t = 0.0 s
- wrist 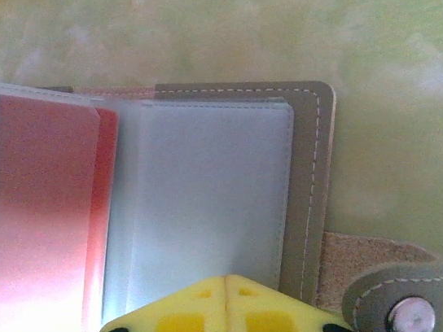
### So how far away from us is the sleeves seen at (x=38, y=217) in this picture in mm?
87 mm.

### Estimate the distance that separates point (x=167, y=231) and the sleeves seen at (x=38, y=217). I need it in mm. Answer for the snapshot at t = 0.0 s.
37 mm.

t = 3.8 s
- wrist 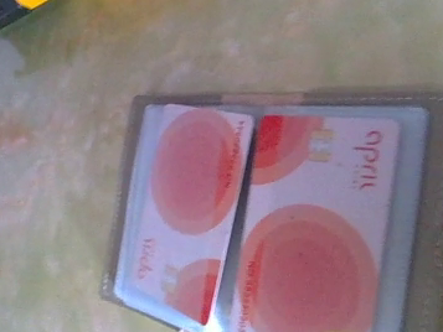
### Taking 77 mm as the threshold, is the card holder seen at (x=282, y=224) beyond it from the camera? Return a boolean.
True

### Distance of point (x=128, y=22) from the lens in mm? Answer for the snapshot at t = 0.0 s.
119 mm.

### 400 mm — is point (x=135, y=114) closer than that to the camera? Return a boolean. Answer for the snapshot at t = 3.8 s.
True

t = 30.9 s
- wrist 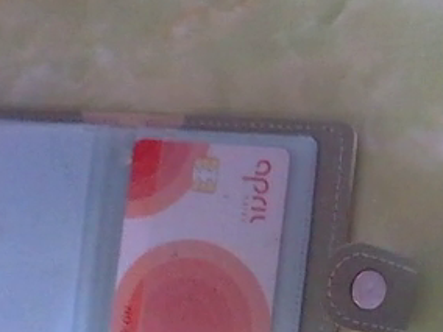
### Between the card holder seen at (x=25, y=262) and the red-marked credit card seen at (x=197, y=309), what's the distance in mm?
70 mm.

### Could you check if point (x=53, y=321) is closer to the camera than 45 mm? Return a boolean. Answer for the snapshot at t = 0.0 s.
False

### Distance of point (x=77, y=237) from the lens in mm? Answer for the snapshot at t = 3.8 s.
275 mm.

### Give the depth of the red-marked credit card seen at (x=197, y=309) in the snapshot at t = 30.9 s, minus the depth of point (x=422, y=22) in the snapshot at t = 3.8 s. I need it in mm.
28 mm.

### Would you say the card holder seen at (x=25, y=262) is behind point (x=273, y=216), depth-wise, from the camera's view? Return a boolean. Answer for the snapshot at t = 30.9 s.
True

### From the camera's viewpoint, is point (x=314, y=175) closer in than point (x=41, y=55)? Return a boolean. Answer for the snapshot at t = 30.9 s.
True

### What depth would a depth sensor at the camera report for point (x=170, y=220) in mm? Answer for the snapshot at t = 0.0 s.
98 mm.

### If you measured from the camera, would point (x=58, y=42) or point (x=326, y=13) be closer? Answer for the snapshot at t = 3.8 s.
Point (x=326, y=13).

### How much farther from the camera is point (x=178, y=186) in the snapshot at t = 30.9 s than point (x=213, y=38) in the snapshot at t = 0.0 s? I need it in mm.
94 mm.

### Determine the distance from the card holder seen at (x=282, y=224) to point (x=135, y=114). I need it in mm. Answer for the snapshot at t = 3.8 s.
106 mm.

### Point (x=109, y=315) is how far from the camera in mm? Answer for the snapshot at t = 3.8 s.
246 mm.

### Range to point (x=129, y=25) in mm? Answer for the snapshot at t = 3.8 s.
270 mm.

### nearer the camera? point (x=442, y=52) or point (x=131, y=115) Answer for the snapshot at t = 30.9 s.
Point (x=442, y=52).

